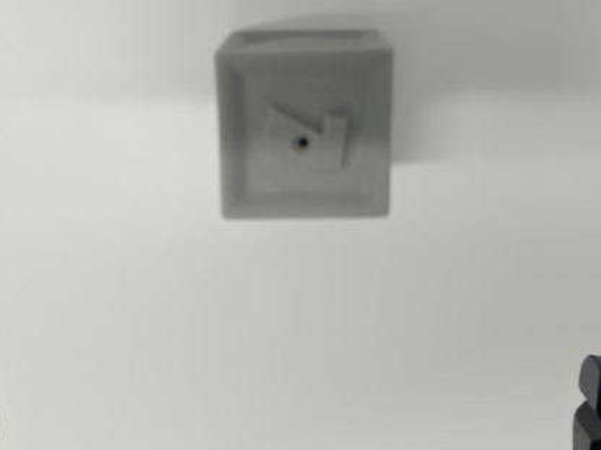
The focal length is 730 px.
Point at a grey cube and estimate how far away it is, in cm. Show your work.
Position in the image: (304, 93)
Opposite edges: (219, 123), (389, 123)
Apparent span = 389 - 219 = 170 px
Real span: about 5.3 cm
Distance from the camera = focal length * real span / apparent span = 730 * 5.3 / 170 = 22.8 cm
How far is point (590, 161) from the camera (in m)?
0.285
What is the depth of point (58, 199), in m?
0.292
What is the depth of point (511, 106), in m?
0.279
